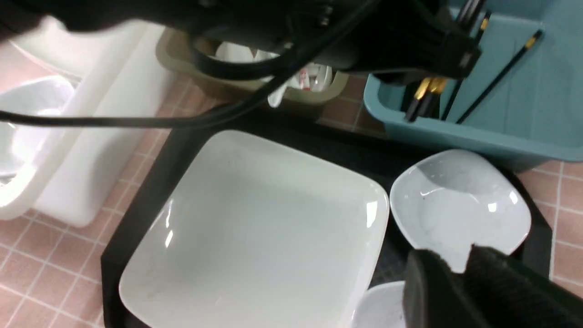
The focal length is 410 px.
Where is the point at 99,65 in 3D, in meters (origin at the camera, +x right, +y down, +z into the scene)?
(-0.199, -0.105, 0.412)

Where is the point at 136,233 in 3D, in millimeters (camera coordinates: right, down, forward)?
(-188, 71, 475)

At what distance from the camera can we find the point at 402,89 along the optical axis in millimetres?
524

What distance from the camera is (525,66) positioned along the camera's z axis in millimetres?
538

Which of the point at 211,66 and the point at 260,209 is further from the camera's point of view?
the point at 260,209

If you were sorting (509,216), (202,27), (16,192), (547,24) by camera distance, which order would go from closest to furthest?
(202,27) < (16,192) < (509,216) < (547,24)

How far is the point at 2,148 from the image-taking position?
48.5 centimetres

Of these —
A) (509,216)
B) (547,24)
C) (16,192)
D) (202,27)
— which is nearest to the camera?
(202,27)

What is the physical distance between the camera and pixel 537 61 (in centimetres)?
53.9

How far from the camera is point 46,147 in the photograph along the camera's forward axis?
0.376 metres

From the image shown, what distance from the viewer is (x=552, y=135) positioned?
46.6 cm

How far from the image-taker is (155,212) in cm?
48.6

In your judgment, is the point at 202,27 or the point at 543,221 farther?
the point at 543,221

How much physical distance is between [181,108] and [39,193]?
22.3 centimetres

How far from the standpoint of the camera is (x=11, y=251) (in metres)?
0.491

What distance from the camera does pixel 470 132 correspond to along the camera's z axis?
407 mm

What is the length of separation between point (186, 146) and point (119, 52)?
0.136 metres

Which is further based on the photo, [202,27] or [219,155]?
[219,155]

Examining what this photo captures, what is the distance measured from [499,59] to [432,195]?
0.222 m

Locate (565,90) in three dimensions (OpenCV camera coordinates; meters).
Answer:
(0.302, -0.093, 0.473)

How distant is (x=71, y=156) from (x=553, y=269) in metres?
0.511

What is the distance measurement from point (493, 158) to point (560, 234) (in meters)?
0.109

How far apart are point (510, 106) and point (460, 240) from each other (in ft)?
0.628
